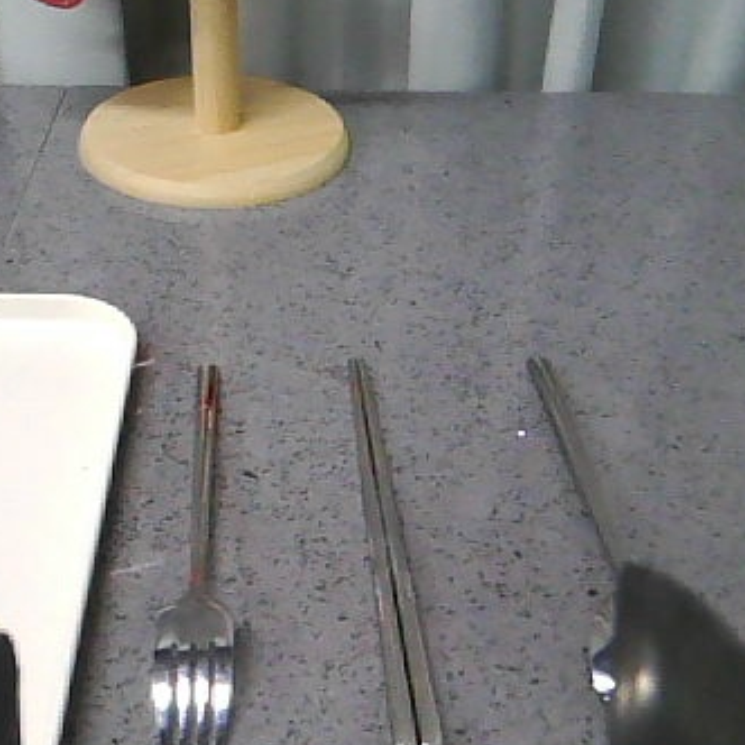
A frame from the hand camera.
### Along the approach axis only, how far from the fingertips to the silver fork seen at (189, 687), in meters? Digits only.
0.17

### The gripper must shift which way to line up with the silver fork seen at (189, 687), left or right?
left

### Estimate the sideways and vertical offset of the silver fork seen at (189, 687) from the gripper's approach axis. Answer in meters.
left by 0.04 / down by 0.13

